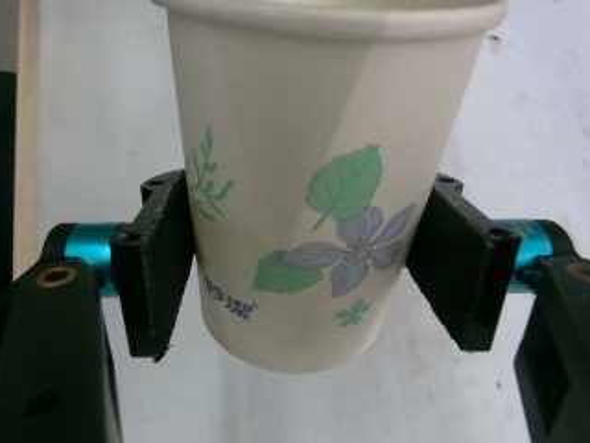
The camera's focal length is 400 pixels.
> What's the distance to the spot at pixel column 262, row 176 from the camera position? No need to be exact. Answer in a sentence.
The depth is 7 cm.
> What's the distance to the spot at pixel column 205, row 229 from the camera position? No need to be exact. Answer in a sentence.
The depth is 9 cm.
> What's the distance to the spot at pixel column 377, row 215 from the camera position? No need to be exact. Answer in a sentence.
The depth is 8 cm.
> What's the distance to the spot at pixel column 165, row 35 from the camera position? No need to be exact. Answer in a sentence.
The depth is 21 cm.
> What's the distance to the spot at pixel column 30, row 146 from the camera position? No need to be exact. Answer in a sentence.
The depth is 18 cm.
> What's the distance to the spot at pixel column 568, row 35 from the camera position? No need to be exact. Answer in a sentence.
The depth is 26 cm.
